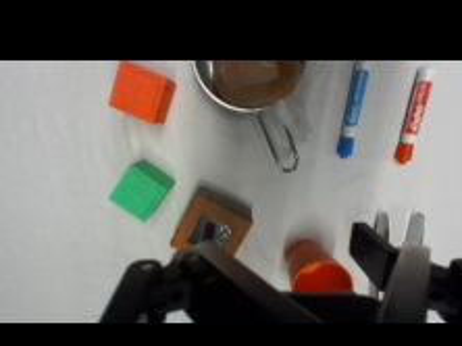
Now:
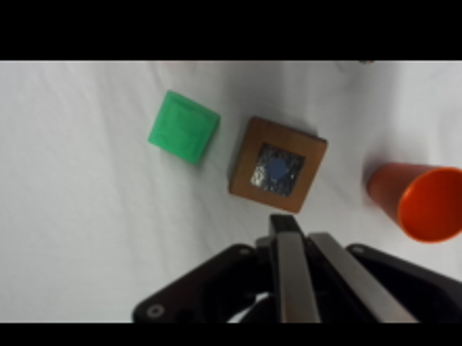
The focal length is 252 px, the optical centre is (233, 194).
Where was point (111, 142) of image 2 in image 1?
[81, 185]
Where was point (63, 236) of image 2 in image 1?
[24, 253]
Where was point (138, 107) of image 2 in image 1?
[109, 162]
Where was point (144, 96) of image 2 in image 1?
[116, 155]
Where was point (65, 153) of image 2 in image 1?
[40, 186]
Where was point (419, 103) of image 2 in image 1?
[332, 200]
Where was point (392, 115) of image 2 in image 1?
[311, 205]
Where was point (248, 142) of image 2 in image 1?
[190, 211]
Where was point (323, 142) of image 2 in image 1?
[249, 221]
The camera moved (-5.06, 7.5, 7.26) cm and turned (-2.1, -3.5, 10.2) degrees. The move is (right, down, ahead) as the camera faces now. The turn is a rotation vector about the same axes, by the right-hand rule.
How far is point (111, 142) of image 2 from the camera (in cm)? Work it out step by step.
Same point in image 1: (81, 185)
Lens distortion: small
With the camera's turn undone = (81, 185) rotated by (2.1, 3.5, -10.2) degrees = (101, 201)
Shift in y = 201 - 142 = 59 px
Pixels from centre = 201 - 194 = 7 px
Depth = (focal length × move down - pixels from centre × move ahead) / shift = (252 × 7.5 - 7 × 7.26) / 59 = (1890 - 50.82) / 59 = 1839.18 / 59 = 31.2 cm
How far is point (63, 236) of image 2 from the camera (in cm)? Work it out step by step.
Same point in image 1: (24, 253)
Lens distortion: small
With the camera's turn undone = (24, 253) rotated by (2.1, 3.5, -10.2) degrees = (63, 274)
Shift in y = 274 - 236 = 38 px
Pixels from centre = 274 - 194 = 80 px
Depth = (focal length × move down - pixels from centre × move ahead) / shift = (252 × 7.5 - 80 × 7.26) / 38 = (1890 - 580.8) / 38 = 1309.2 / 38 = 34.5 cm
